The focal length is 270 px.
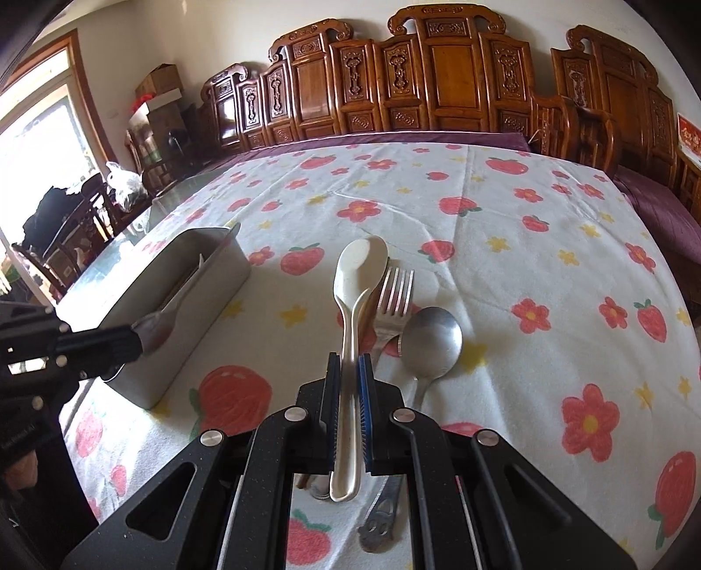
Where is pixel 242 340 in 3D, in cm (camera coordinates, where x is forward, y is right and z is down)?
(22.8, -9.5, 4.0)

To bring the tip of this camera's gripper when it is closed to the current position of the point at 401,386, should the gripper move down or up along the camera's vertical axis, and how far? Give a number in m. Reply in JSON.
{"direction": "down", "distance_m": 0.024}

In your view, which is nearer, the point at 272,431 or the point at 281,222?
the point at 272,431

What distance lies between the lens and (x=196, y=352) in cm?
22.9

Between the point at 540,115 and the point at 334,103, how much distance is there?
0.949 meters

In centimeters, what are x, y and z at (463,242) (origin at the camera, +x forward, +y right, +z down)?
(25.6, 11.7, -5.5)

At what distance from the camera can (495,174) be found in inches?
14.05

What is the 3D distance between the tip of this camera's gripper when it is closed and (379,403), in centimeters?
4.0

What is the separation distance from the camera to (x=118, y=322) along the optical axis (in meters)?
0.236

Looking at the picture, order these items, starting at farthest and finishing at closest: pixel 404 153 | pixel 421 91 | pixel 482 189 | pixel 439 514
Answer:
pixel 421 91, pixel 404 153, pixel 482 189, pixel 439 514

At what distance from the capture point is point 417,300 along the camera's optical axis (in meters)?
0.219

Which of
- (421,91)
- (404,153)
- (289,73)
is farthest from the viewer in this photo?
(289,73)

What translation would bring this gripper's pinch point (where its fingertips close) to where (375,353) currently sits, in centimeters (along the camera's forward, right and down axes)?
(6.2, 1.8, 0.5)

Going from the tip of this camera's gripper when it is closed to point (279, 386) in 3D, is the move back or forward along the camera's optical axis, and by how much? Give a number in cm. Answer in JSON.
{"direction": "forward", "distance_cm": 6.0}

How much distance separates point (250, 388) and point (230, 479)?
0.138 meters

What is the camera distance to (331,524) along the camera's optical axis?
4.51 inches

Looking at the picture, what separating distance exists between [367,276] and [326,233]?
0.620 feet

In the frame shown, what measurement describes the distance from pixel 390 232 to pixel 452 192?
0.415ft

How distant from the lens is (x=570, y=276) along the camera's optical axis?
0.194 meters

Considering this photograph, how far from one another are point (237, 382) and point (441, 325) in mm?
164

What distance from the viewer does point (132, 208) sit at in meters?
1.372

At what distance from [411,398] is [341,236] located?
203 millimetres

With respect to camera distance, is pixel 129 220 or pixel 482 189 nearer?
pixel 482 189

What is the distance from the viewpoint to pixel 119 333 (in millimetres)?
104

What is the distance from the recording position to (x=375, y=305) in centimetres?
22.3

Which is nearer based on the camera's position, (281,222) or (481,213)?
(481,213)

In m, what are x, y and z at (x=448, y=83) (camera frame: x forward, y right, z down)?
(0.821, 0.423, -0.899)
